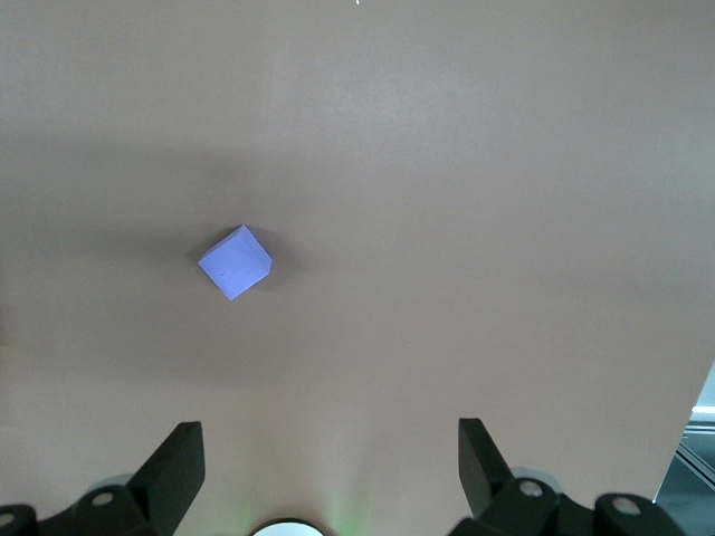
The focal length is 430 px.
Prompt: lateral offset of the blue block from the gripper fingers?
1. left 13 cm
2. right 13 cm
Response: 1

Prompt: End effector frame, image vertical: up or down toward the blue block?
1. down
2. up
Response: 2

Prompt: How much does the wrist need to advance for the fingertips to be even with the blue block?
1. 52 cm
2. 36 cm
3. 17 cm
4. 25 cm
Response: 2

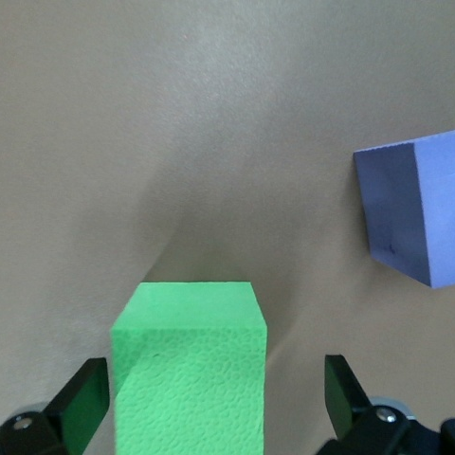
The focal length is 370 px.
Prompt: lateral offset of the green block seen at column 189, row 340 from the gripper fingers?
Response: Left 1 cm.

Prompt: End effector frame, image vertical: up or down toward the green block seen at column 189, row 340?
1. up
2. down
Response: 1

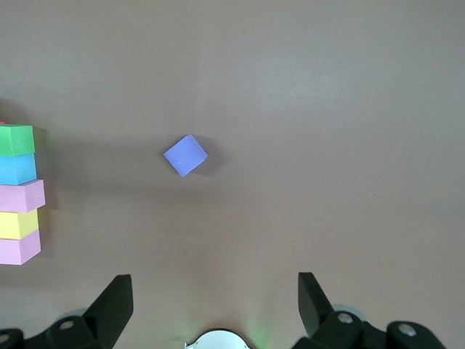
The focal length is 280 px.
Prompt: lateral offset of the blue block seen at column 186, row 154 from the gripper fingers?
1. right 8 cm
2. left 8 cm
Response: 2

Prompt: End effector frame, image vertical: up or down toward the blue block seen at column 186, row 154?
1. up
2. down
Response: 1

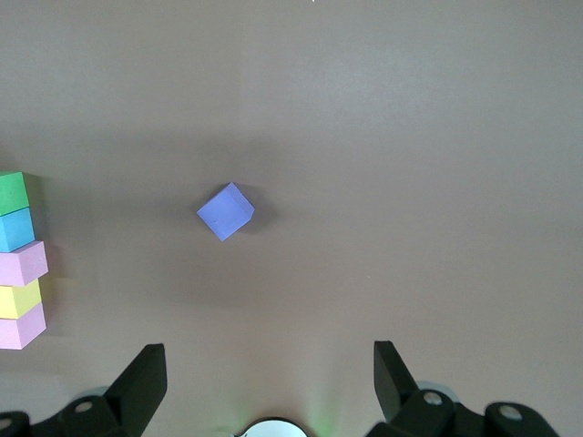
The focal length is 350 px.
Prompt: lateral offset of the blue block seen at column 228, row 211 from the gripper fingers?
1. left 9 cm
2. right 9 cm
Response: 1

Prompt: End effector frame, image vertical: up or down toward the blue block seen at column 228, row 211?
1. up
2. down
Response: 1

